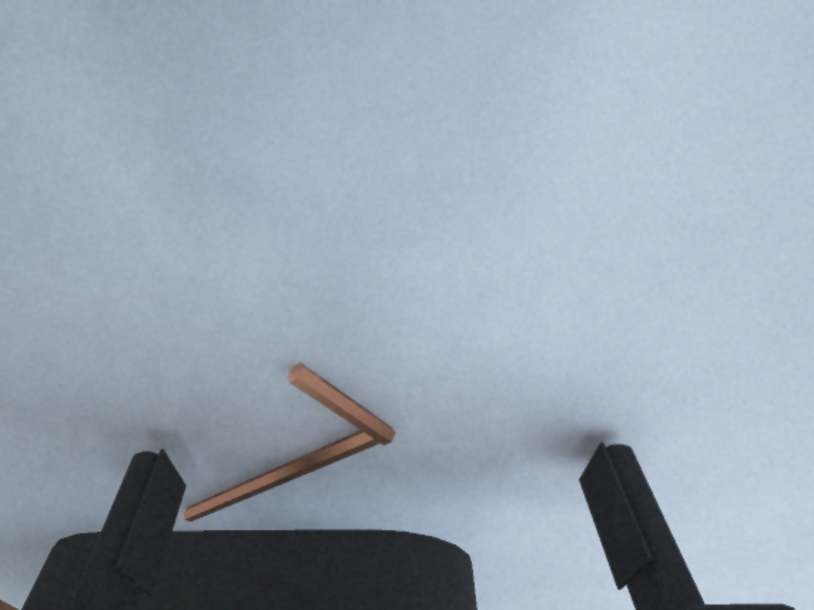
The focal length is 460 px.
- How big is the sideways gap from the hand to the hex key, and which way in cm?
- 1.9 cm to the left.
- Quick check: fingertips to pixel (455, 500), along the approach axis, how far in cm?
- 0.7 cm.
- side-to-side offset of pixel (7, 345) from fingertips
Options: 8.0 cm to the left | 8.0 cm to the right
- 8.0 cm to the left
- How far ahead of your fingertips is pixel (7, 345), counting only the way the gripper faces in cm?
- 0.8 cm.
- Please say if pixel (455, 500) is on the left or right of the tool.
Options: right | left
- right
